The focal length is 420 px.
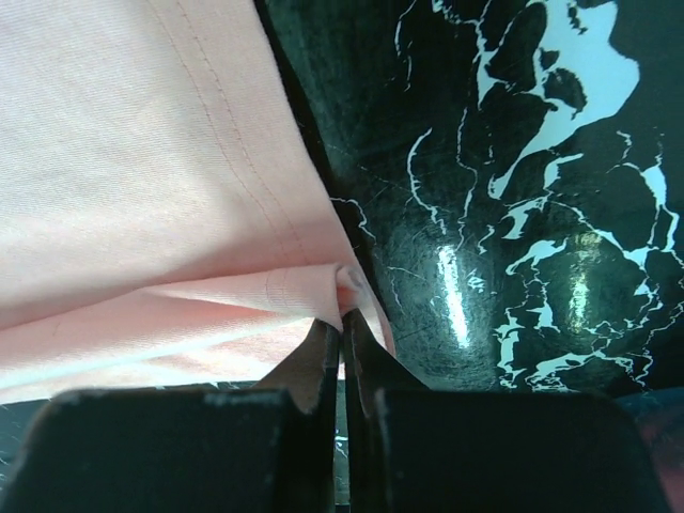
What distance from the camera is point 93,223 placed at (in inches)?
5.68

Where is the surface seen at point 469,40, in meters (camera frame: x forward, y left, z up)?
(0.103, -0.030, 0.055)

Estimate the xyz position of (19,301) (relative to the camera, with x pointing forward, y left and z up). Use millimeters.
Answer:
(174, 138, -17)

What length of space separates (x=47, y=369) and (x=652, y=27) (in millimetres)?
243

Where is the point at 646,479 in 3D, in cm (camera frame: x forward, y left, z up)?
(3.0, -2.2, -1.6)

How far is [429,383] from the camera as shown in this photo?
216 millimetres

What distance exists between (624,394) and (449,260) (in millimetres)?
138

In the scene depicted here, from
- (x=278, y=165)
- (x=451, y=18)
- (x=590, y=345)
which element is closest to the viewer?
(x=451, y=18)

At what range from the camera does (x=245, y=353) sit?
0.575 feet

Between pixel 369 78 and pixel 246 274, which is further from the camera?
pixel 246 274

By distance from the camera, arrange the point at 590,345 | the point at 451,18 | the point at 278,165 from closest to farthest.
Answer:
1. the point at 451,18
2. the point at 278,165
3. the point at 590,345

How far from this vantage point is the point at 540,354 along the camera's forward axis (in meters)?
0.194

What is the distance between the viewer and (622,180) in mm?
127

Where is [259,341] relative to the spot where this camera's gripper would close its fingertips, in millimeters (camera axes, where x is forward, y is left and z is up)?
(21, 34, -13)

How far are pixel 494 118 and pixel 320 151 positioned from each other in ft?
0.167

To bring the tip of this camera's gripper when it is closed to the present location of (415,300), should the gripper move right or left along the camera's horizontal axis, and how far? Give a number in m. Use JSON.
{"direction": "right", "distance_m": 0.030}

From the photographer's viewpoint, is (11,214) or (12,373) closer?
(11,214)

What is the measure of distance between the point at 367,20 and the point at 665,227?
118 mm

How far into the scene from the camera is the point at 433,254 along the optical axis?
6.07 inches

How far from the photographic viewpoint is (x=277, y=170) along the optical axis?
12.8 cm

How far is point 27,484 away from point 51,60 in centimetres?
11.7

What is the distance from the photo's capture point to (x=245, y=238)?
0.147 metres

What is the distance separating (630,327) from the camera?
17.6cm

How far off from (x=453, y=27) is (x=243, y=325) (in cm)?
11.7

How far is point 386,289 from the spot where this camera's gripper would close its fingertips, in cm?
2.7

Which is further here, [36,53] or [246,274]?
[246,274]

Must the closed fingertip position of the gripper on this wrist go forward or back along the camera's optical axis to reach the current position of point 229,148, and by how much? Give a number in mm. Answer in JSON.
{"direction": "back", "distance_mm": 25}
